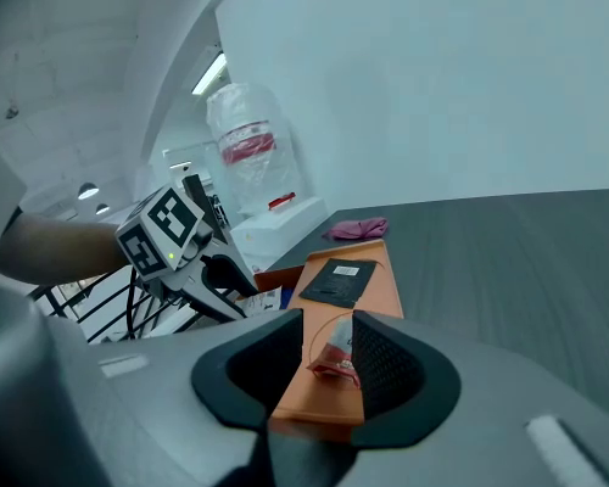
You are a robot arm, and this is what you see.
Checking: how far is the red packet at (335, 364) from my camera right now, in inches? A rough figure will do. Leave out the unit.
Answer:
5
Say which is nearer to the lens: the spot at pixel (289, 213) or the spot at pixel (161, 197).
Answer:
spot at pixel (161, 197)
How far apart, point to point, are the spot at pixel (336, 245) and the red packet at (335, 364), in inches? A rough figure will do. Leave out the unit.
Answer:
15
